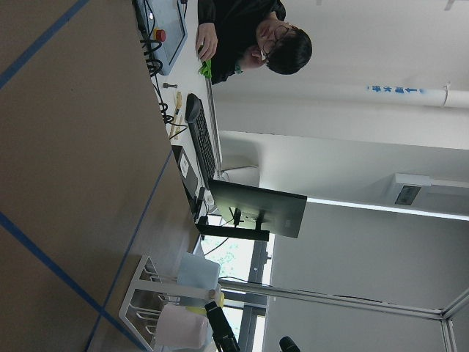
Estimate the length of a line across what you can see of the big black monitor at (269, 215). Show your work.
Actual size ~ 31.3 cm
Edges: (216, 205), (301, 221)
Size in pixels = sqrt((301 - 216)**2 + (221 - 205)**2) = 86 px
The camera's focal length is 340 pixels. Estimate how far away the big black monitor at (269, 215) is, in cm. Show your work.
Distance from the camera = focal length * actual size / size in pixels = 340 * 31.3 / 86 = 123.7 cm
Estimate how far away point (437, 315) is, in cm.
127.2
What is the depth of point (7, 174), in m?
0.365
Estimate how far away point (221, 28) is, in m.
1.463
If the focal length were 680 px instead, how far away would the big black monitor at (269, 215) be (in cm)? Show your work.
Distance from the camera = focal length * actual size / size in pixels = 680 * 31.3 / 86 = 247.5 cm
